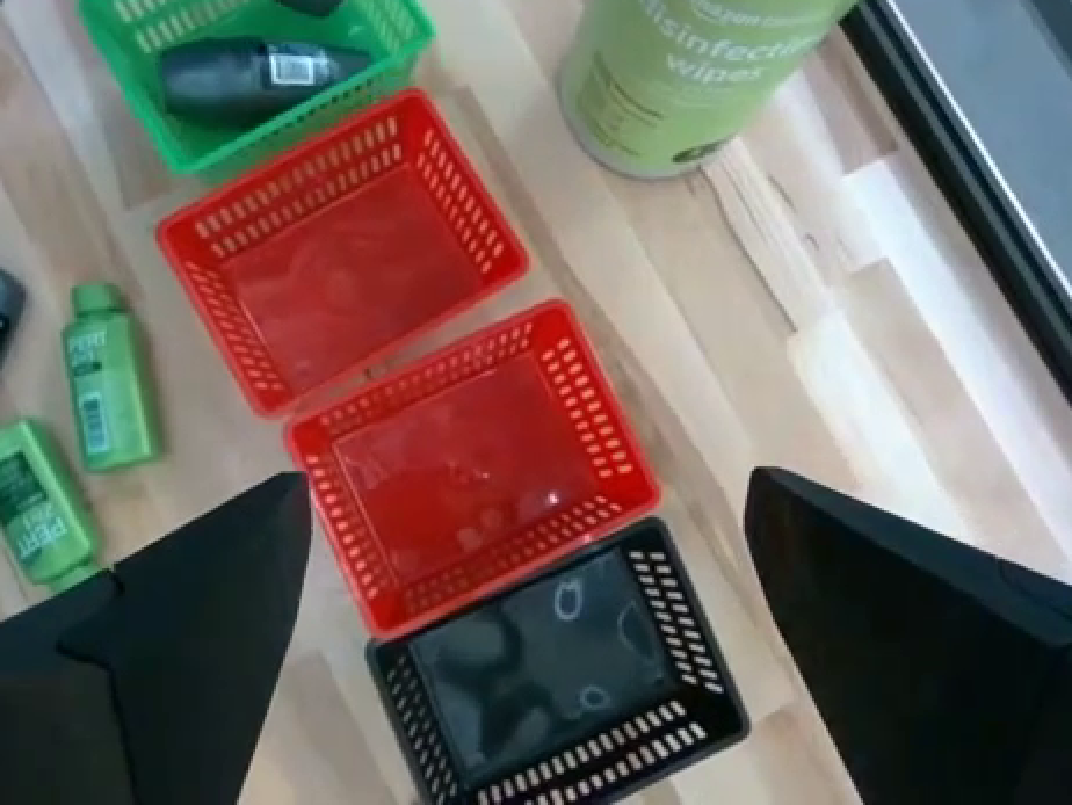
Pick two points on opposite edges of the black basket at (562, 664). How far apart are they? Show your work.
Real span ≈ 15.5 cm
Edges: (407, 760), (705, 626)
Span in pixels = √((705 − 407)² + (760 − 626)²) = 327 px
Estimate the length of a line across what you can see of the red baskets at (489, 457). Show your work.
Real span ≈ 15.2 cm
Edges: (327, 536), (614, 398)
Span in pixels = √((614 − 327)² + (536 − 398)²) = 318 px
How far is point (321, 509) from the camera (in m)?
0.351
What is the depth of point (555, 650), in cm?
40.2
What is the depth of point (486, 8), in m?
0.456
